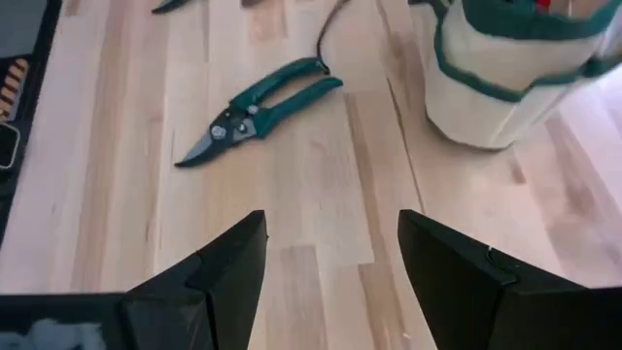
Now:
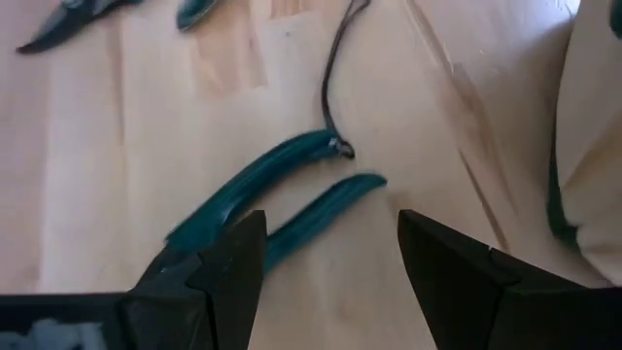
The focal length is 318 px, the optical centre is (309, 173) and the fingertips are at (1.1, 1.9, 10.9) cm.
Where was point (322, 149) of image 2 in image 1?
[312, 66]
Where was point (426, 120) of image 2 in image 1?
[371, 59]
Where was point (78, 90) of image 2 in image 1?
[184, 33]
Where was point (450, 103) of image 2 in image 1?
[386, 52]
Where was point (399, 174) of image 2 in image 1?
[351, 84]
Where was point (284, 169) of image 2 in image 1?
[291, 75]
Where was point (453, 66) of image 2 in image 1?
[392, 33]
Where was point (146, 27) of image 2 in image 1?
[224, 2]
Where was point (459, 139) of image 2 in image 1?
[387, 72]
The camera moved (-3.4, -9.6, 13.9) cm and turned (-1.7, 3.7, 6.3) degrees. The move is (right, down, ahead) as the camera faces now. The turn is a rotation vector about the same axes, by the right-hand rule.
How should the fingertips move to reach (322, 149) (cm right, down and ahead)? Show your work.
Match in image 1: (312, 66)
Lens distortion: small
Corrected for the turn = (312, 66) rotated by (1.7, -3.7, -6.3) degrees = (279, 57)
Shift in y = 57 - 149 = -92 px
Pixels from centre = 57 - 173 = -116 px
Depth = (focal length * move down - pixels from centre * move ahead) / shift = (318 * (-9.6) - (-116) * 13.9) / (-92) = (-3052.8 - (-1612.4)) / (-92) = -1440.4 / (-92) = 15.7 cm
Right of the camera = (x - centre x) * depth / focal length = (322 - 309) * 15.7 / 318 = 0.6 cm
Down from the camera = (y - centre y) * depth / focal length = (149 - 173) * 15.7 / 318 = -1.2 cm
Offset = (right, down, depth) - fingertips = (0.6, -1.2, 15.7) - (1.1, 1.9, 10.9) = (-0.5, -3.1, 4.8) cm
If I closed now, would that point be between the fingertips? no
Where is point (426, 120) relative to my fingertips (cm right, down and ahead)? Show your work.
Match in image 1: (371, 59)
Lens distortion: small
Corrected for the turn = (371, 59) rotated by (1.7, -3.7, -6.3) degrees = (337, 44)
Shift in x = 337 - 426 = -89 px
Pixels from centre = 337 - 309 = 28 px
Depth = (focal length * move right - pixels from centre * move ahead) / shift = (318 * (-3.4) - 28 * 13.9) / (-89) = (-1081.2 - 389.2) / (-89) = -1470.4 / (-89) = 16.5 cm
Right of the camera = (x - centre x) * depth / focal length = (426 - 309) * 16.5 / 318 = 6.1 cm
Down from the camera = (y - centre y) * depth / focal length = (120 - 173) * 16.5 / 318 = -2.8 cm
Offset = (right, down, depth) - fingertips = (6.1, -2.8, 16.5) - (1.1, 1.9, 10.9) = (5.0, -4.7, 5.6) cm
If I closed now, would that point be between the fingertips? no
